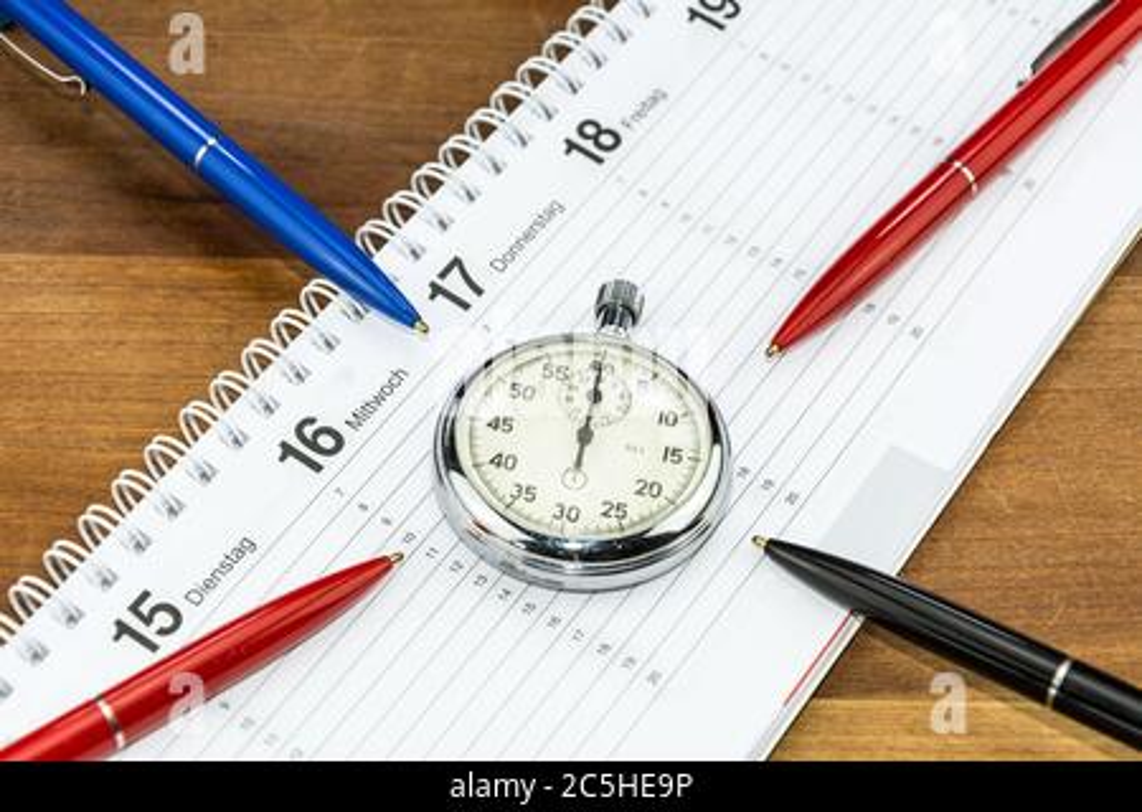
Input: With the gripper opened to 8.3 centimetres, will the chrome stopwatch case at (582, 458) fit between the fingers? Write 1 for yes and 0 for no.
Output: 1
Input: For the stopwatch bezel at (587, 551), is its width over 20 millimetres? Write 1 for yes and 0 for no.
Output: 1
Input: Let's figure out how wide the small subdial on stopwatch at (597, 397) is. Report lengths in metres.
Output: About 0.013 metres.
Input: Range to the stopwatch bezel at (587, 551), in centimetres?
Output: Around 56.9 centimetres.
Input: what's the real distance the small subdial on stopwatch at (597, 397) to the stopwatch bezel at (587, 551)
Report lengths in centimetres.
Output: I'd say 3.4 centimetres.
